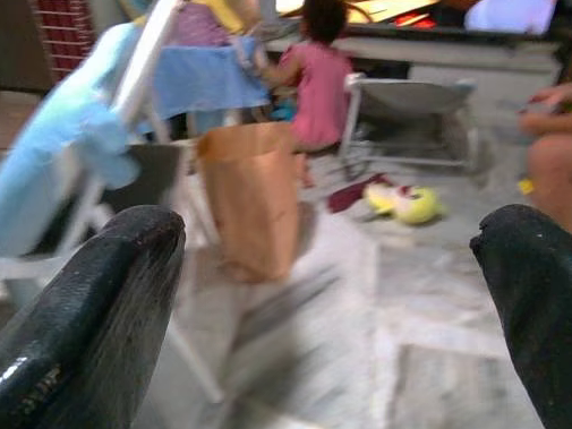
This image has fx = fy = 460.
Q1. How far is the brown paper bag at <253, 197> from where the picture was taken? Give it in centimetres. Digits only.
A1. 105.1

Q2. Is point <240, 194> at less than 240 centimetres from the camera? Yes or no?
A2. Yes

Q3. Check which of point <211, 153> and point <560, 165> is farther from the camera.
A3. point <211, 153>

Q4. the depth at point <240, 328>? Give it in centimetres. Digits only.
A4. 104.9

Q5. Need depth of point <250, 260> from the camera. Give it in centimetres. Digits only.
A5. 115.1

